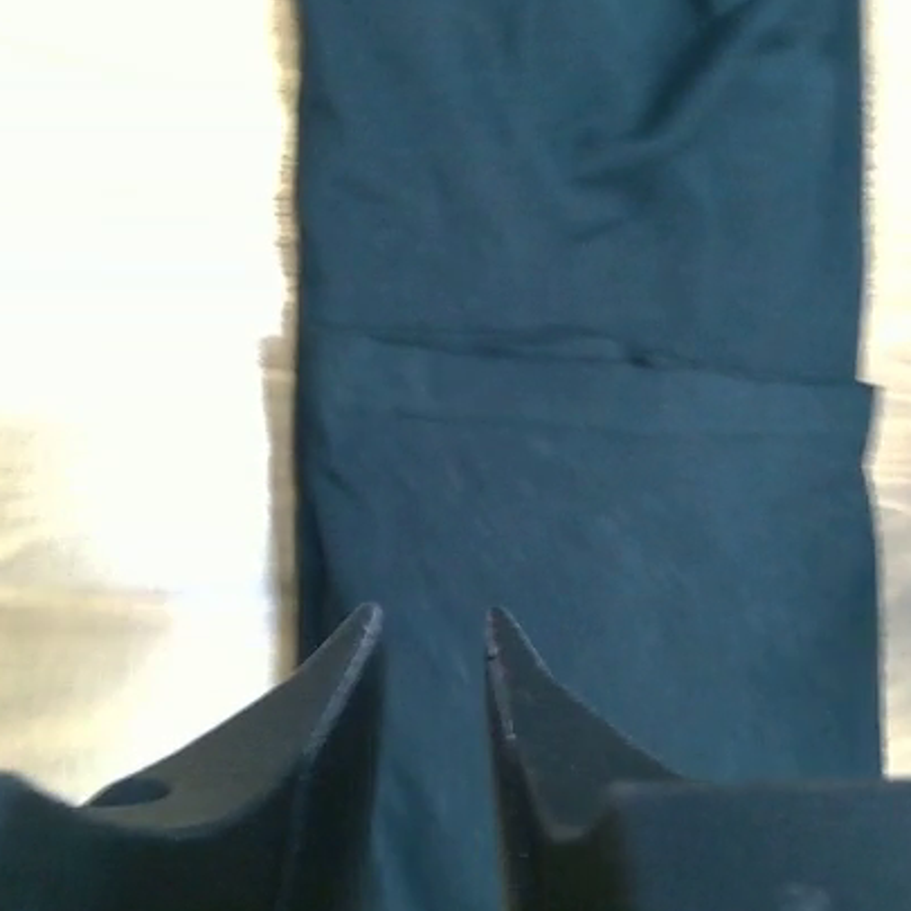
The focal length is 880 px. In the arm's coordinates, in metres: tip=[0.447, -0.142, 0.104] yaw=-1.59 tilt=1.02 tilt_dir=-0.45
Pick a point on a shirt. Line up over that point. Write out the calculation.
Shirt: at (574, 302)
Spot straight below the gripper: (246, 594)
Error right in the image ≈ 0.099 m
Error up in the image ≈ 0.085 m
Image right, in the arm's axes = (cos(yaw), sin(yaw)) = (cos(-1.59), sin(-1.59)) = (-0.019, -1.000)
Image up, in the arm's axes = (-sin(yaw), cos(yaw)) = (1.000, -0.019)
Move = error right · image right + error up · image up = 0.099 · (-0.019, -1.000) + 0.085 · (1.000, -0.019) = (0.083, -0.101) m
New position = tip + move = (0.447, -0.142) + (0.083, -0.101) = (0.530, -0.243) m
Distance to move = √(0.083² + (-0.101)²) = 0.131 m
Lined up before the move (within 0.02 m)? 0.131 ≥ 0.02, so no
